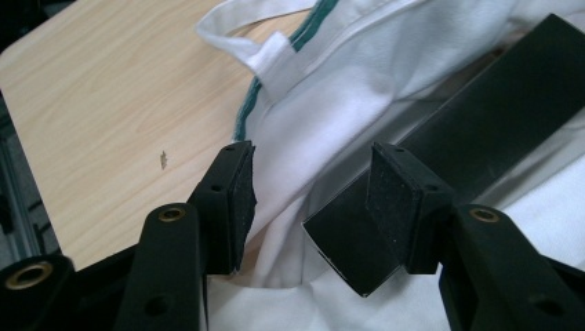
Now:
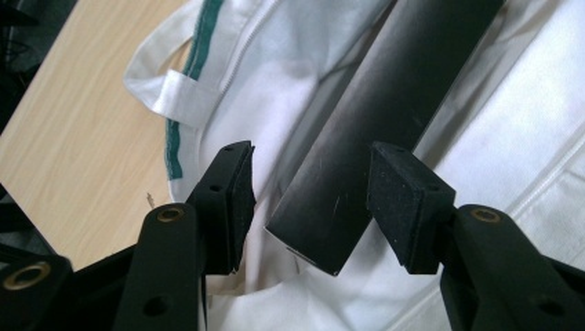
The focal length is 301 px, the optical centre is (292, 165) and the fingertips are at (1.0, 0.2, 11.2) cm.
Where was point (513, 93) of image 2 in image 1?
[578, 178]
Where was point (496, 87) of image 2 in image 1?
[562, 167]
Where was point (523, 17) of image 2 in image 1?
out of view
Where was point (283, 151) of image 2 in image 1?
[337, 154]
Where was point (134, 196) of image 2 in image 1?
[147, 149]
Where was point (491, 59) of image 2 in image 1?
[557, 141]
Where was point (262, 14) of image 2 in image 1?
[378, 18]
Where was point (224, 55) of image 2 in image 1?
[325, 41]
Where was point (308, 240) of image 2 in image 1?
[345, 252]
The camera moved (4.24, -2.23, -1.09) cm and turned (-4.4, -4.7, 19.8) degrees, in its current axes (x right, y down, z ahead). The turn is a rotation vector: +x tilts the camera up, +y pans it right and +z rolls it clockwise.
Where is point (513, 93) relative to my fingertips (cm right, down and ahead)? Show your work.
Match in image 1: (578, 178)
Lens distortion: small
Without the rotation = (578, 178) rotated by (4.4, 4.7, -19.8) degrees = (615, 43)
Shift in x = 615 - 513 = 102 px
Pixels from centre = 615 - 292 = 323 px
Depth = (focal length * move right - pixels from centre * move ahead) / shift = (301 * 4.24 - 323 * (-1.09)) / 102 = (1276.24 - (-352.07)) / 102 = 1628.31 / 102 = 16.0 cm
Right of the camera: about 11.9 cm
Down from the camera: about -3.9 cm
From the fingertips = (right, down, depth) - fingertips = (11.9, -3.9, 16.0) - (1.0, 0.2, 11.2) = (10.9, -4.1, 4.8) cm
If I closed now, would that point be between the fingertips? no
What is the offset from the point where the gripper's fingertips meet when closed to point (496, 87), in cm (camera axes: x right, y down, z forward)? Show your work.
Match in image 1: (562, 167)
Lens distortion: small
Without the rotation = (562, 167) rotated by (4.4, 4.7, -19.8) degrees = (593, 38)
Shift in x = 593 - 496 = 97 px
Pixels from centre = 593 - 292 = 301 px
Depth = (focal length * move right - pixels from centre * move ahead) / shift = (301 * 4.24 - 301 * (-1.09)) / 97 = (1276.24 - (-328.09)) / 97 = 1604.33 / 97 = 16.5 cm
Right of the camera: about 11.3 cm
Down from the camera: about -4.4 cm
From the fingertips = (right, down, depth) - fingertips = (11.3, -4.4, 16.5) - (1.0, 0.2, 11.2) = (10.3, -4.6, 5.3) cm
If I closed now, would that point be between the fingertips? no
